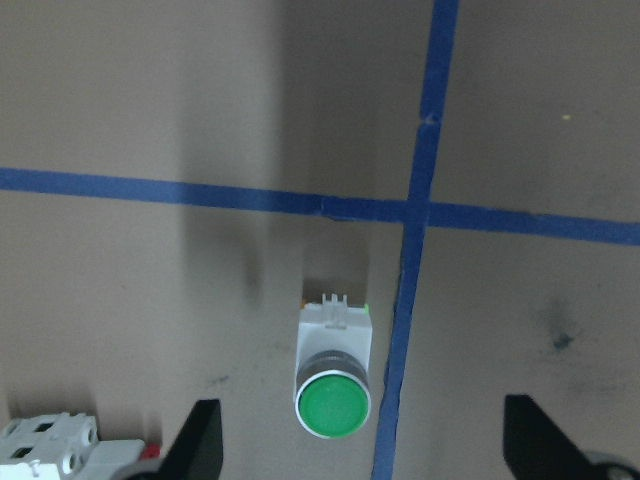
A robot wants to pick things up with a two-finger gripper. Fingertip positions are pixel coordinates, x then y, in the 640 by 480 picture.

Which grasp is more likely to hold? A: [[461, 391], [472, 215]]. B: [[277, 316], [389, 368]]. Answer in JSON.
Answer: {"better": "B", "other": "misses"}

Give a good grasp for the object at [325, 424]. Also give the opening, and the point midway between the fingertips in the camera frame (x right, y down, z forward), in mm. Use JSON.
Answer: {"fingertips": [[269, 353], [397, 359]], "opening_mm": 52, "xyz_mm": [3, 49, 188]}

